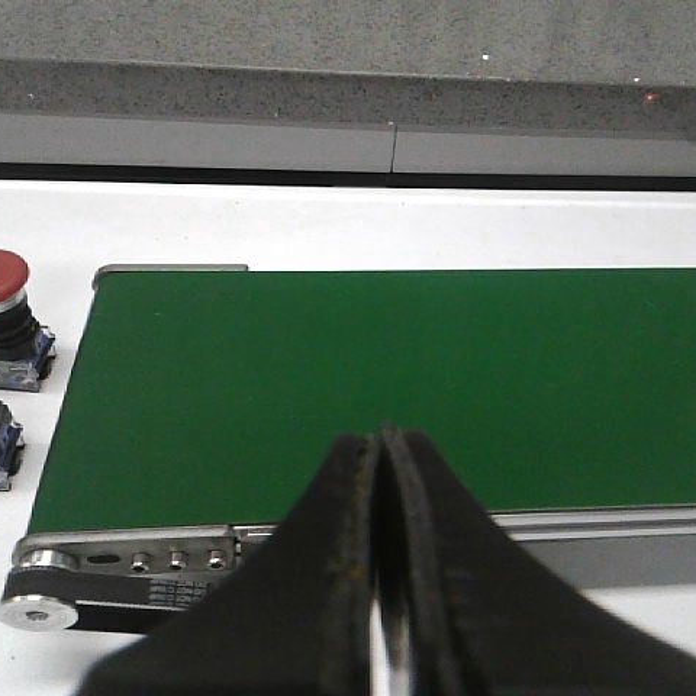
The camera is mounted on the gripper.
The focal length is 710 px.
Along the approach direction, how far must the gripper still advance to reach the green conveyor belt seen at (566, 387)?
21.1 centimetres forward.

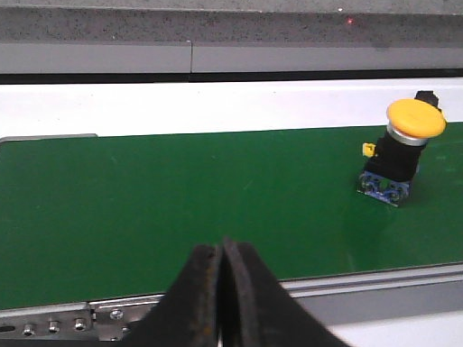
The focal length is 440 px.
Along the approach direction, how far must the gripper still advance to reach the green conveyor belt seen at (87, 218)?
18.5 centimetres forward.

